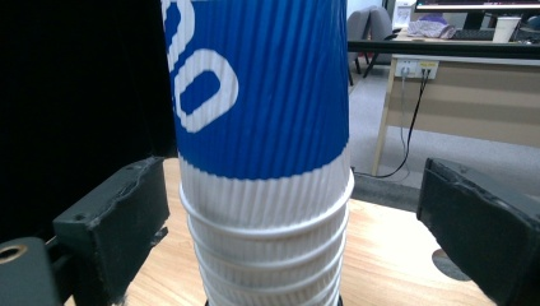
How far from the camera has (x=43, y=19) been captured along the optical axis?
910 mm

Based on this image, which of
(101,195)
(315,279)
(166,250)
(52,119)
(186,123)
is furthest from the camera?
(52,119)

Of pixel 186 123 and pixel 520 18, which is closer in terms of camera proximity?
pixel 186 123

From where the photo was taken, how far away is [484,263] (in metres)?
0.068

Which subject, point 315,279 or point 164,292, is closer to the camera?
point 315,279

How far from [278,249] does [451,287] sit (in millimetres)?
335

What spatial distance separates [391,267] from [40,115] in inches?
46.57

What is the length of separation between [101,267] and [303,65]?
0.075 meters

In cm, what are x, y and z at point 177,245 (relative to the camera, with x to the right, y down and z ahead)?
(-13.4, 13.6, 40.4)

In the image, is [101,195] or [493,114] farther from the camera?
[493,114]

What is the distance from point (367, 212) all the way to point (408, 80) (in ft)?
3.563

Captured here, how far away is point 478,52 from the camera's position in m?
0.854

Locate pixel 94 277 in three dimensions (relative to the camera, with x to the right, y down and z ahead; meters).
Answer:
(-0.040, 0.029, 0.063)

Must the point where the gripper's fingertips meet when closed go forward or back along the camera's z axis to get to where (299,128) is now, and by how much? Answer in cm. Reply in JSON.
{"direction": "back", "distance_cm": 2.2}

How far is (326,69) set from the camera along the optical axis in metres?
0.089

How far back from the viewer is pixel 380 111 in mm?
2476

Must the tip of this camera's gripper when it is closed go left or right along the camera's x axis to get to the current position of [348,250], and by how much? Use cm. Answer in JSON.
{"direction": "right", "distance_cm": 10.1}

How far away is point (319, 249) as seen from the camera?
0.111m

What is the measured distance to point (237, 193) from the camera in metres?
0.092

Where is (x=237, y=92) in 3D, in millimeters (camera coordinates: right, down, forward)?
(-9, -18, 83)

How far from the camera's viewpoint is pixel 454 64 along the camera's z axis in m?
1.217

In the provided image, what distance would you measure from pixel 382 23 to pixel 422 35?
218.7 centimetres

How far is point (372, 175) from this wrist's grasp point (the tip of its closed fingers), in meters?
1.651

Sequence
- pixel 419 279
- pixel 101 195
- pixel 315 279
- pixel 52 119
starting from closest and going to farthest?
pixel 101 195 → pixel 315 279 → pixel 419 279 → pixel 52 119

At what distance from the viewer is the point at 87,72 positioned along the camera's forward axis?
1.072 m

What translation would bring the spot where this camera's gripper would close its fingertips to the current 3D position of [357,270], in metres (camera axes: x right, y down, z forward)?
(0.104, 0.145, 0.242)

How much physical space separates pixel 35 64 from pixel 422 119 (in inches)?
63.63
